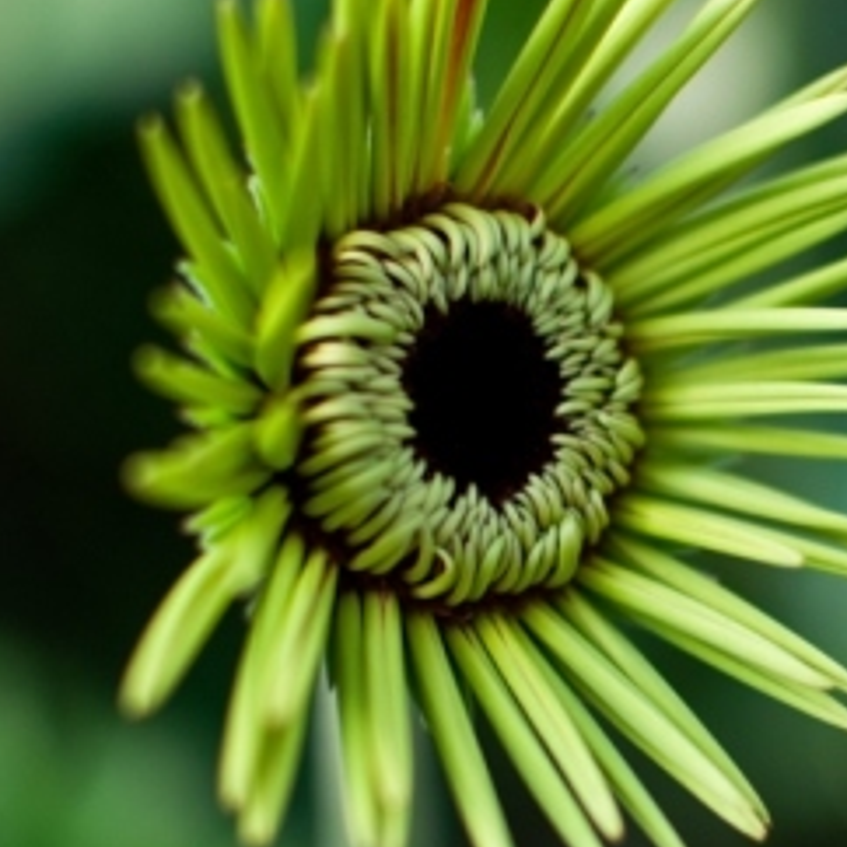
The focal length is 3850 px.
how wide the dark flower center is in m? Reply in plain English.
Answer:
The dark flower center: about 0.009 m.
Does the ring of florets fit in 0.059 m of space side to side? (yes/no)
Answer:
yes
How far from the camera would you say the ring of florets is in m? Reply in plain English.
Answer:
Estimated at 0.240 m.
